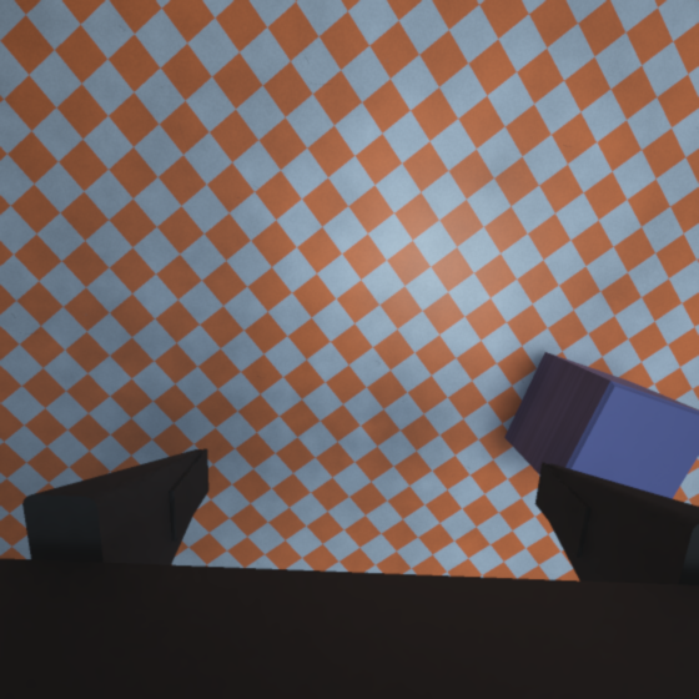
3D dist the point at (380, 487) to the block at (604, 427) ... 10.7 centimetres
excess range of the point at (353, 256) relative to the block at (604, 427) ... 2.9 centimetres
the point at (643, 362) depth estimate ... 18.6 centimetres
